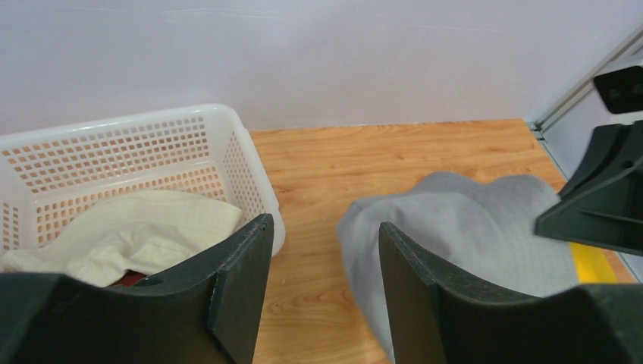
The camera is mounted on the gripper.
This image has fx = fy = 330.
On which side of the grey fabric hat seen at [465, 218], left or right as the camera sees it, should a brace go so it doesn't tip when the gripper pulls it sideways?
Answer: left
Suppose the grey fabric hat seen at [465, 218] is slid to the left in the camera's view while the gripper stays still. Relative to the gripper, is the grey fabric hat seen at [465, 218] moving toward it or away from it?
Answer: toward it
